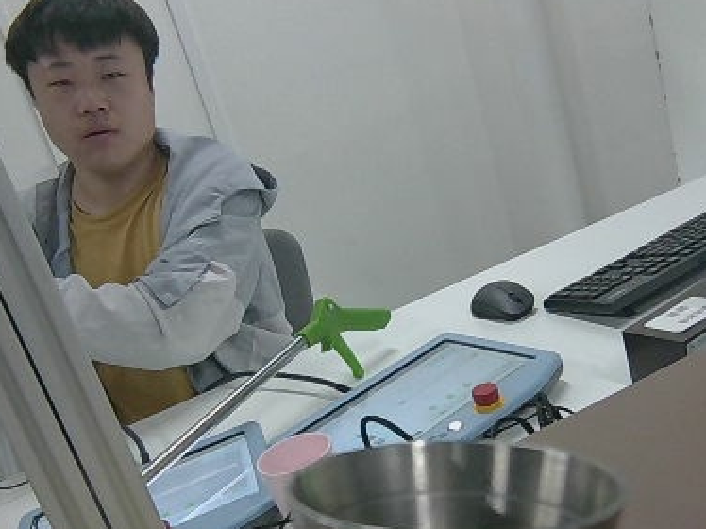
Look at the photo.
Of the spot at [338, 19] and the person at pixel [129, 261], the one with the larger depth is the spot at [338, 19].
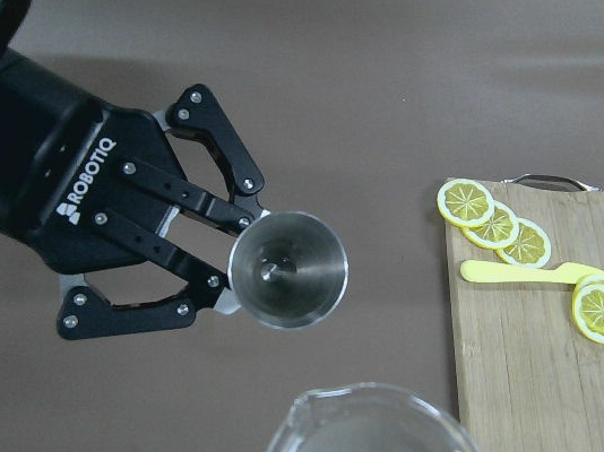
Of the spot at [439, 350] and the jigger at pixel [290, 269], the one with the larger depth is the spot at [439, 350].
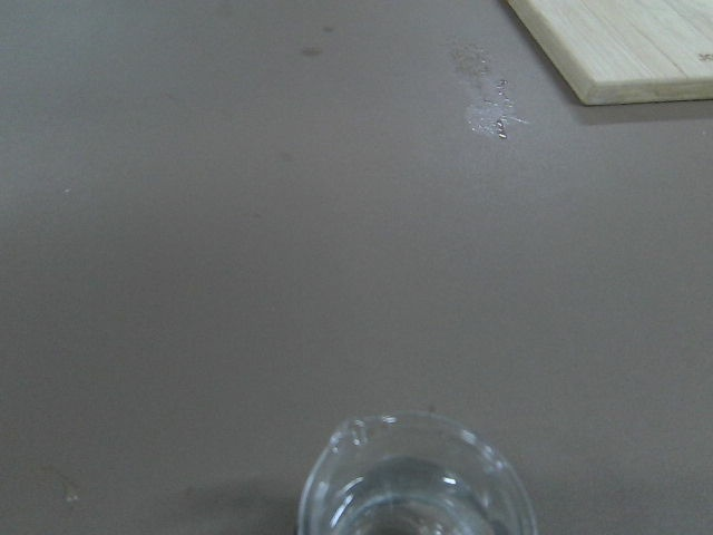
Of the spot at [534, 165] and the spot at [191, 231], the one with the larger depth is the spot at [534, 165].
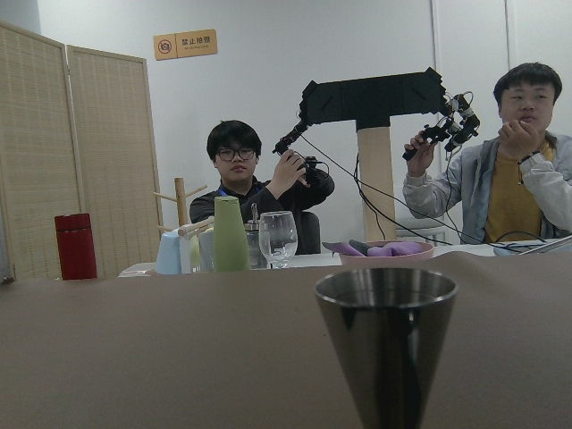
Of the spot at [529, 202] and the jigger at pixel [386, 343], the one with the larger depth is the spot at [529, 202].
